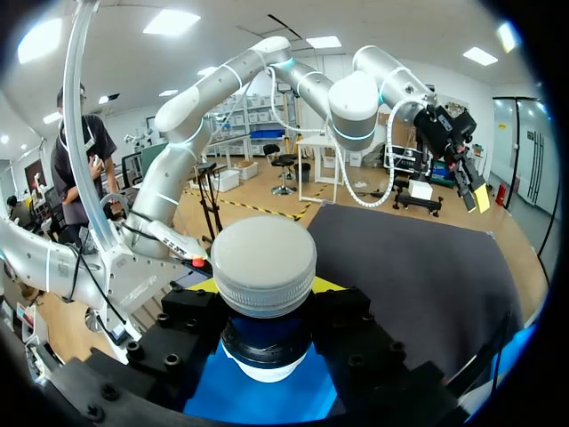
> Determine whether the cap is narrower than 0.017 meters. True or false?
False.
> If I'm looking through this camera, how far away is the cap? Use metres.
0.067
